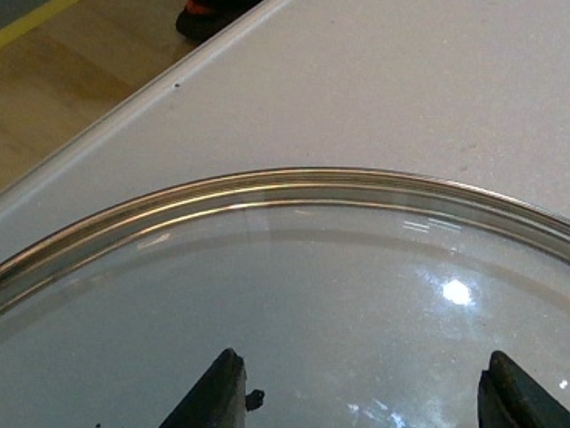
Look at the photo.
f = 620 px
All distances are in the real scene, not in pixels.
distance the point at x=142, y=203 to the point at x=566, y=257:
0.118 metres
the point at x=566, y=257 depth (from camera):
0.166 metres
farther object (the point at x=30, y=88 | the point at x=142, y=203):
The point at x=30, y=88
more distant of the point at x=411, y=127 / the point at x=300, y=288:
The point at x=411, y=127
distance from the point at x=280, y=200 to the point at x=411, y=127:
0.049 metres
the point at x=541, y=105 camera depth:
0.199 metres
